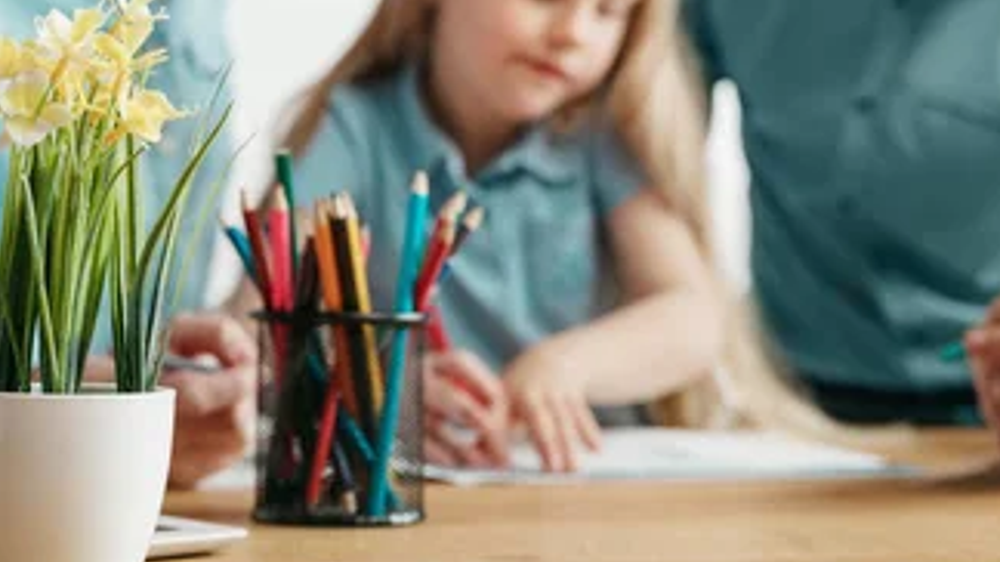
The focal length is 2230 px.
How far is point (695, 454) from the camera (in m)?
1.37
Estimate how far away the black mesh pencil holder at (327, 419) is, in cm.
107.9
